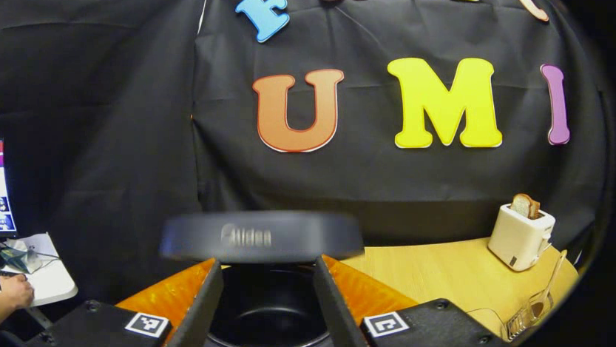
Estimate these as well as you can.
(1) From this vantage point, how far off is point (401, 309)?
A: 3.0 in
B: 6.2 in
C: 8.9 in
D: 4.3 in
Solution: A
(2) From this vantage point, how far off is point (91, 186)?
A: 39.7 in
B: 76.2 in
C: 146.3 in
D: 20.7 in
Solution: D
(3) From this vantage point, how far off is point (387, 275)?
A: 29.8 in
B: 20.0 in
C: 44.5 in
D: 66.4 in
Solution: B
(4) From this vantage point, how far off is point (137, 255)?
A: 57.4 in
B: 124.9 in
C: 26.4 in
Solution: C
